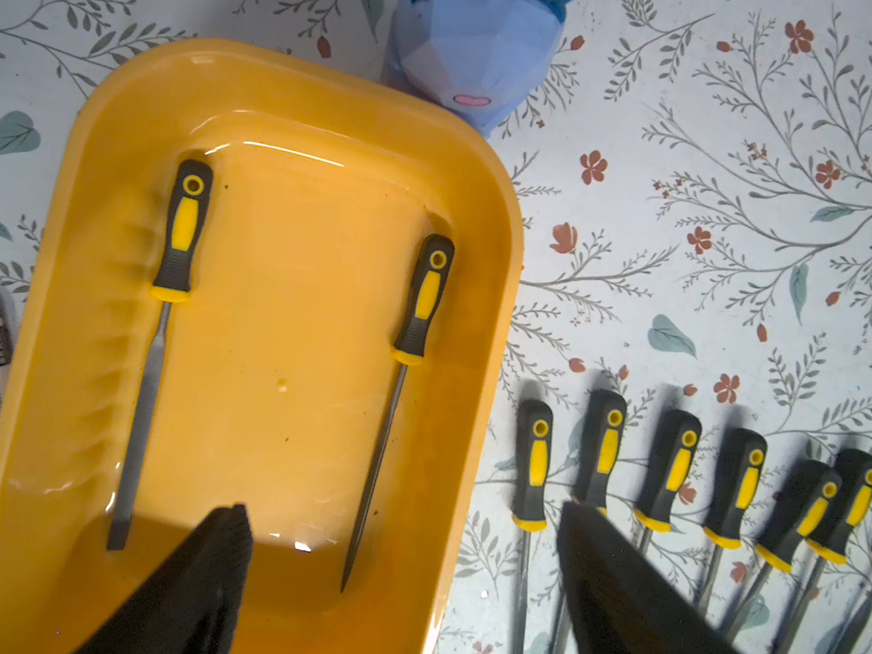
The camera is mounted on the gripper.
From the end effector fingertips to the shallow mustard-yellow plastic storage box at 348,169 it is sixteen centimetres.
